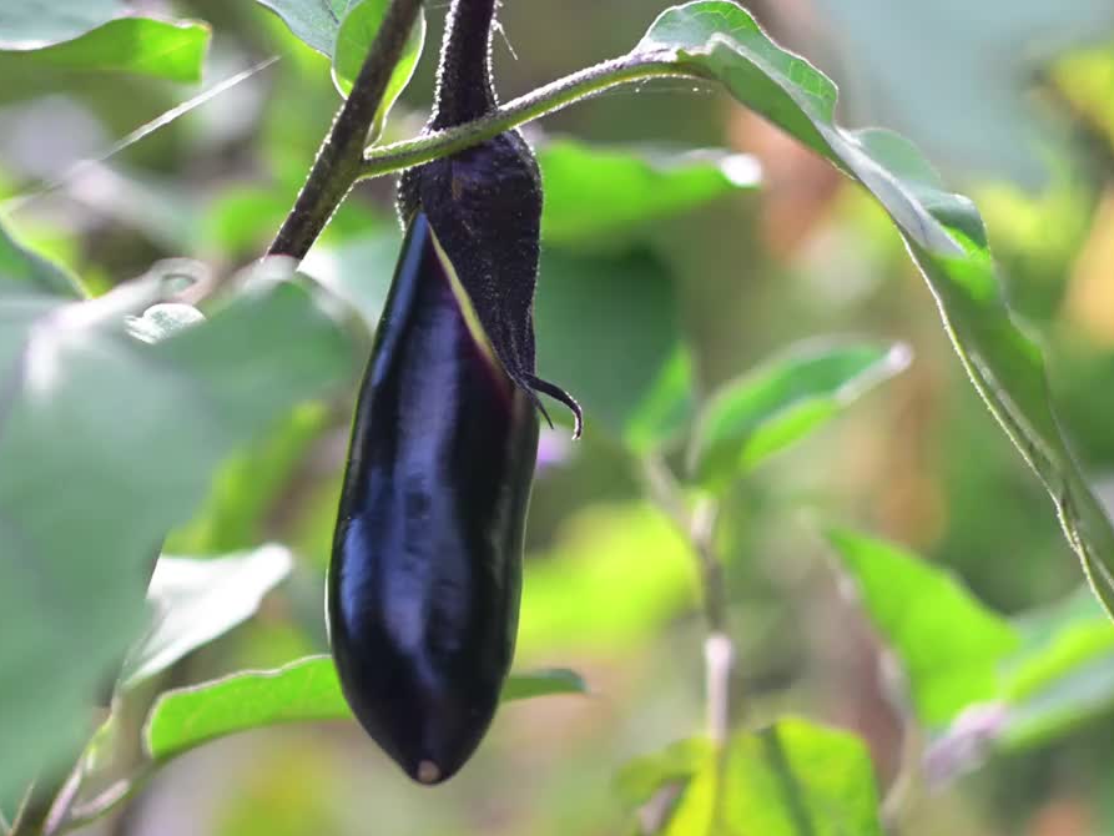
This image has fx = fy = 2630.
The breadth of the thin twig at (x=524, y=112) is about 0.5 centimetres.
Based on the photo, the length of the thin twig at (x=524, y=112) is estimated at 7.4 centimetres.
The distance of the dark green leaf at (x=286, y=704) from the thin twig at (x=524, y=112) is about 18.4 centimetres.
